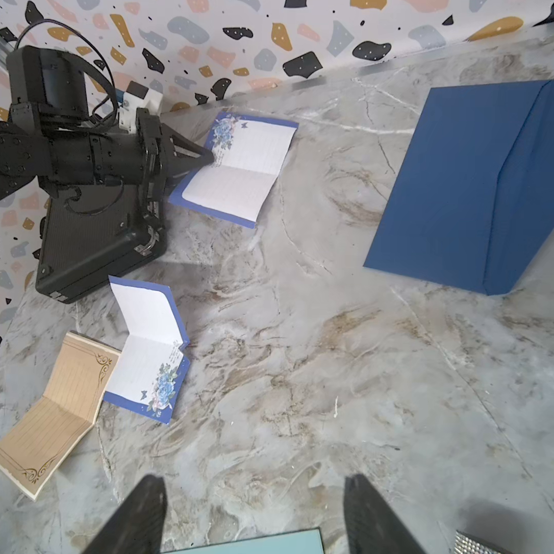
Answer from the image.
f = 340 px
> Is the gripper going to be short of the paper near (x=245, y=168) even after moving 30 centimetres in the direction it points? Yes or no?
Yes
> Check: the paper near (x=245, y=168) lies to the left of the end effector? Yes or no?
Yes
> up or down in the cam view to aim at the paper near (x=245, y=168)
up
